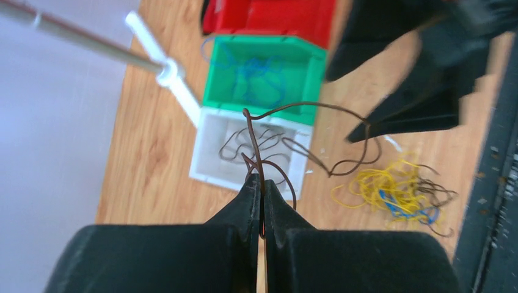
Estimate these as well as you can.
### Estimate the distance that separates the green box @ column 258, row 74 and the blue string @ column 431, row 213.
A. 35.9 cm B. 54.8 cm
A

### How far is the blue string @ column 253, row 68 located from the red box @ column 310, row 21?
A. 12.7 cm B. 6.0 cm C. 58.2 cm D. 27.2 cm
A

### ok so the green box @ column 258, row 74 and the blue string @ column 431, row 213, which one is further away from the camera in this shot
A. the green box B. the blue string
A

